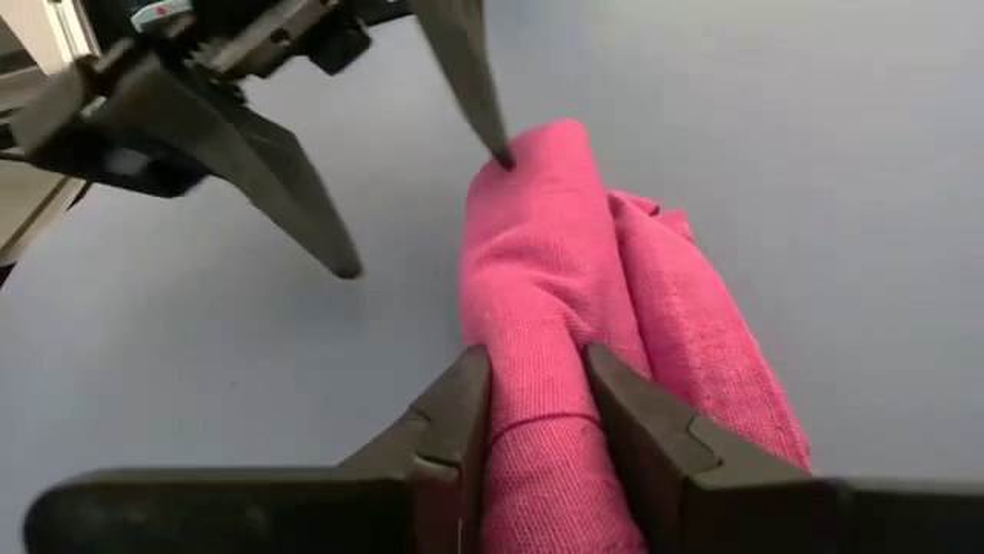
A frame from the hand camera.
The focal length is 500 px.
How deep is the cloth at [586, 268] relative to the fingertips, in the gripper's pointing direction, in millimetres?
7 mm
From what the wrist cam shows, up or down to be dead-on the cloth?
[A] up [B] down
A
Sideways, where's the cloth compared to the fingertips, in millimetres?
right: 10 mm
